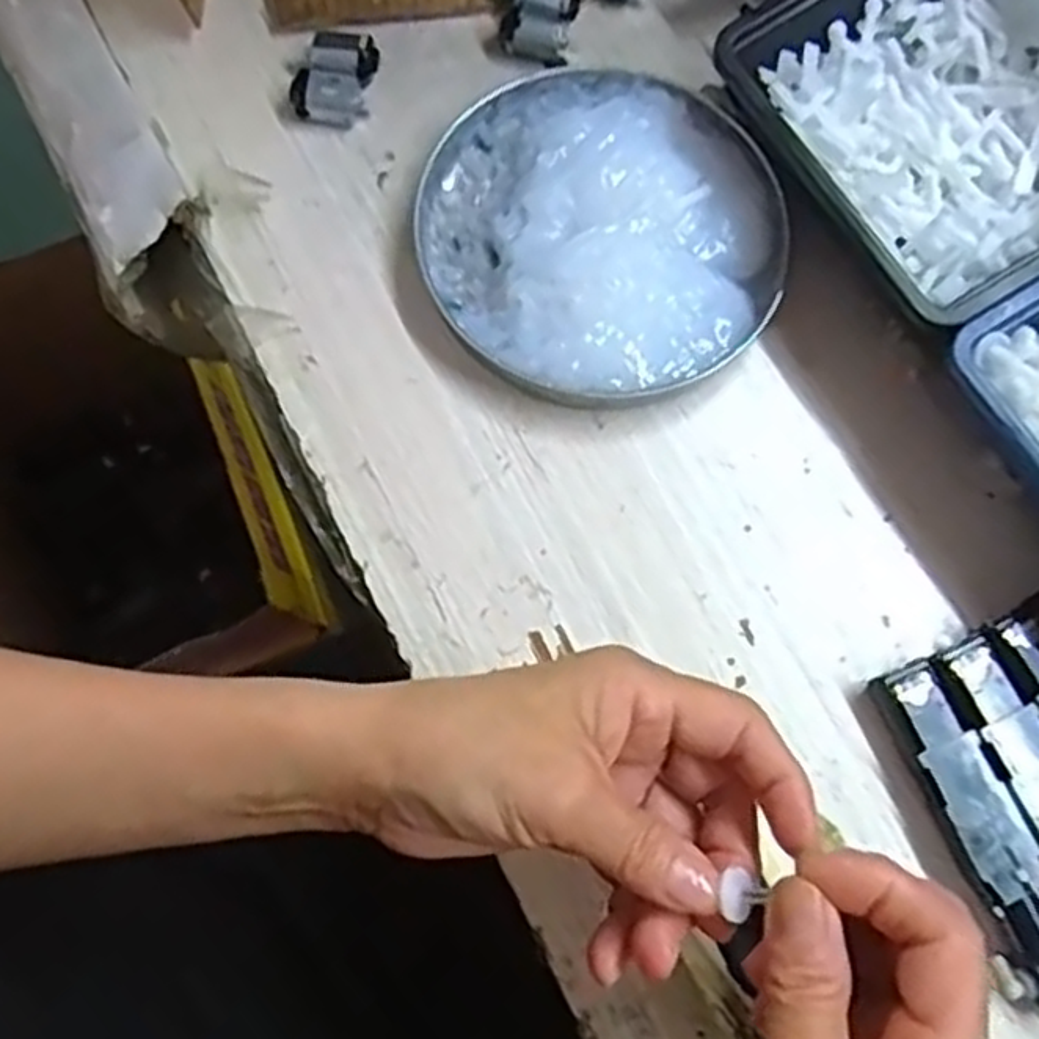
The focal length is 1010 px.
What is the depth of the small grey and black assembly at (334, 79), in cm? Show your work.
Opposite edges: (348, 32), (324, 125)
Real size ≈ 4.0 cm
Size in pixels = √((348 − 324)² + (125 − 32)²) = 96 px
Depth = focal length × real size / size in pixels = 1010 × 4.0 / 96 = 42.1 cm
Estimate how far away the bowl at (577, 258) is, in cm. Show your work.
Opposite edges: (413, 236), (788, 236)
Real size ≈ 14.9 cm
Size in pixels = 788 − 413 = 375 px
Depth = focal length × real size / size in pixels = 1010 × 14.9 / 375 = 40.1 cm
